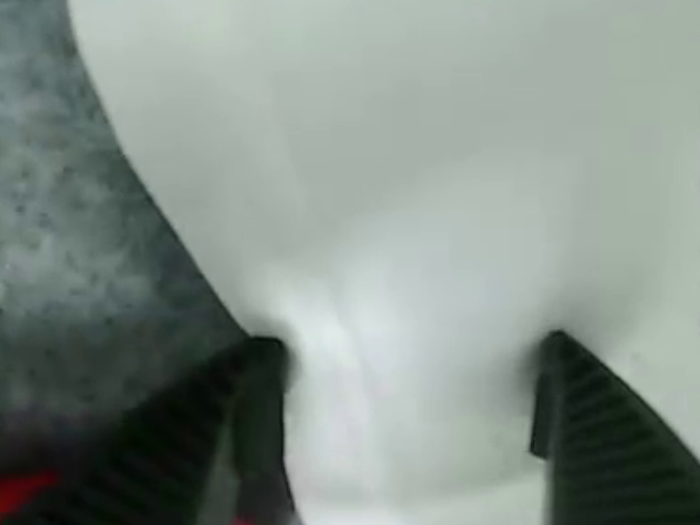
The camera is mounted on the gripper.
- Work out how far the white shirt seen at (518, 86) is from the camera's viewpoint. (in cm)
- 9.7 cm
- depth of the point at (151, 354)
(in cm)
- 11.6 cm
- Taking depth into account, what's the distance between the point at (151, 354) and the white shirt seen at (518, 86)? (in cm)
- 6.0 cm
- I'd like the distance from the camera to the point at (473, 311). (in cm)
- 11.5 cm
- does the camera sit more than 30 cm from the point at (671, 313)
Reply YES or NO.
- NO
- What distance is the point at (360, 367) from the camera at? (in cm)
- 12.0 cm
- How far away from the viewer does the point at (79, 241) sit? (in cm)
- 10.4 cm
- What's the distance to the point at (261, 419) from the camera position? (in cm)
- 11.2 cm
